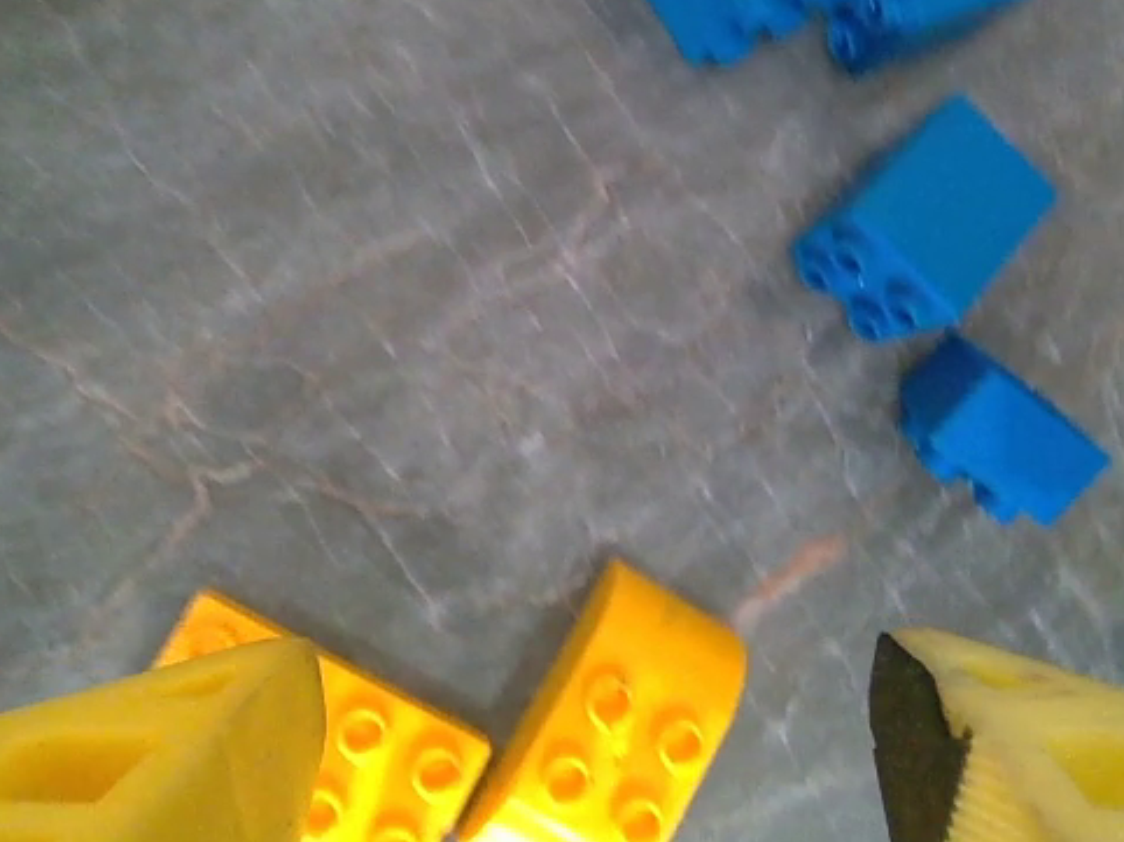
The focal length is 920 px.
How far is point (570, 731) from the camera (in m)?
0.171
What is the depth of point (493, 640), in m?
0.190
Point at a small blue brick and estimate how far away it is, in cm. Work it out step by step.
Location: (975, 425)
Endpoints: (913, 371), (1068, 505)
Size in pixels = √((1068 - 913)² + (505 - 371)²) = 205 px
True size ≈ 4.2 cm
Depth = focal length × true size / size in pixels = 920 × 4.2 / 205 = 18.8 cm
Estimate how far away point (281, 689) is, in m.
0.085
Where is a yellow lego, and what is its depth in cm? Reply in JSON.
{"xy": [586, 794], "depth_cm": 16.6}
